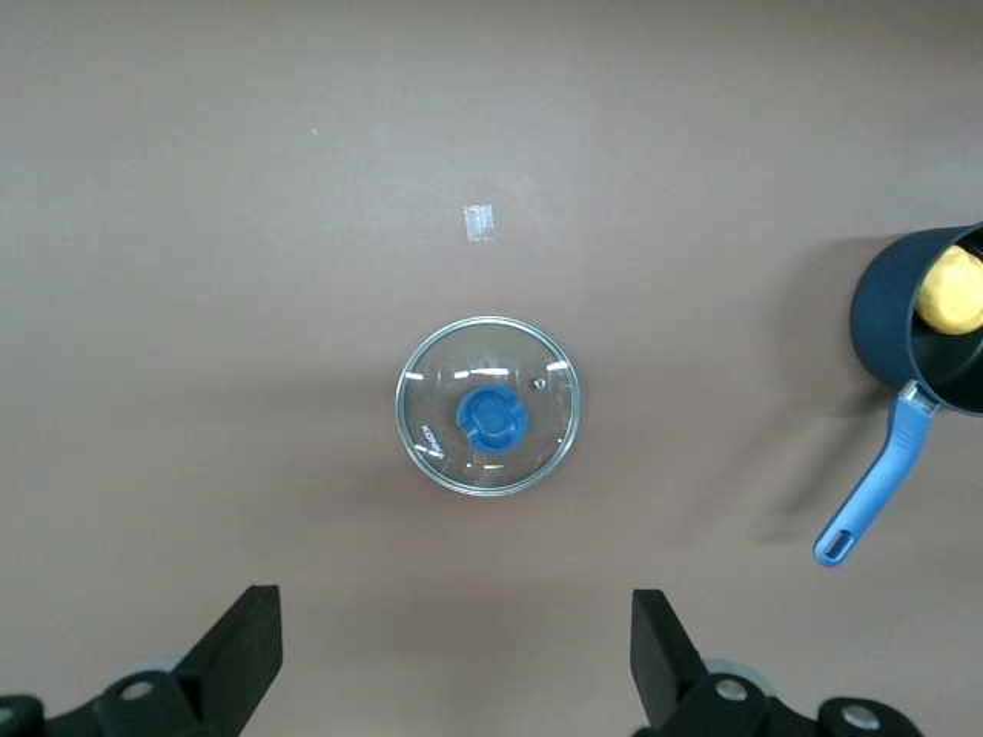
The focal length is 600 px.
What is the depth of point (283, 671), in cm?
59.3
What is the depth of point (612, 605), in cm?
60.9
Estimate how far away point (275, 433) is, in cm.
55.0
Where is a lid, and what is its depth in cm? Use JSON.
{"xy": [489, 407], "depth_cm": 50.9}
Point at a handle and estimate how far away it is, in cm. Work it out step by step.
Location: (876, 502)
Endpoints: (829, 567), (924, 397)
Size in pixels = √((924 − 829)² + (567 − 397)²) = 195 px
Physical size ≈ 17.1 cm
Distance from the camera = focal length × physical size ÷ size in pixels = 600 × 17.1 ÷ 195 = 52.6 cm
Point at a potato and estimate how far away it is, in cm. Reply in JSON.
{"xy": [954, 292], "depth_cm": 52.5}
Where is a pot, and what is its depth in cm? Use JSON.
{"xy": [899, 332], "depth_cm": 50.2}
